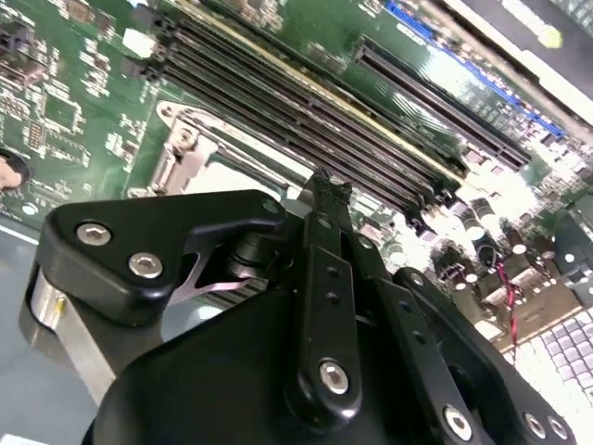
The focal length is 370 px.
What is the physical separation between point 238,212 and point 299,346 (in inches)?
1.83

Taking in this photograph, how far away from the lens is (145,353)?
0.201 ft

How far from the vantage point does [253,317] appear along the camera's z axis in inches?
3.00

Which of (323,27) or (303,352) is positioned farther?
(323,27)

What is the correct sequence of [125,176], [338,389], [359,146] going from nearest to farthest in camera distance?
[338,389]
[359,146]
[125,176]

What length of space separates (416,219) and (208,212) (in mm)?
114

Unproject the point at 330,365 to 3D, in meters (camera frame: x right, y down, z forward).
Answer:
(0.006, 0.025, 0.064)

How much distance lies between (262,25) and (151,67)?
0.152ft

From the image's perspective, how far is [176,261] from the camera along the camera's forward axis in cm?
7.6

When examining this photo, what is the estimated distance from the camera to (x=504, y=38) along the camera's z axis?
0.077m

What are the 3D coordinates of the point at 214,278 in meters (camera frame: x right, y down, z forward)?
(-0.023, 0.016, 0.105)

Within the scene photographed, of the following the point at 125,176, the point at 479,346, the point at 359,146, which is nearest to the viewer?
the point at 479,346

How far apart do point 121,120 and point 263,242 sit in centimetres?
11.3

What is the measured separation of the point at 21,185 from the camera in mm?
203

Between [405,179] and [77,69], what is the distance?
0.512ft

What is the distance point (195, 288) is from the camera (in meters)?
0.098

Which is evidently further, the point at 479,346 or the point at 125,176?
the point at 125,176

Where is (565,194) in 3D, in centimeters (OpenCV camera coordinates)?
(13.1, -1.3, 17.6)

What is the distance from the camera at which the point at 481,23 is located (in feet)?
0.249

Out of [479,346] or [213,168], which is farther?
[213,168]

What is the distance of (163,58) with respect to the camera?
144 mm

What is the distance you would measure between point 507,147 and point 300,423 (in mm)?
144

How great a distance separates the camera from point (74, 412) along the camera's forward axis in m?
0.175
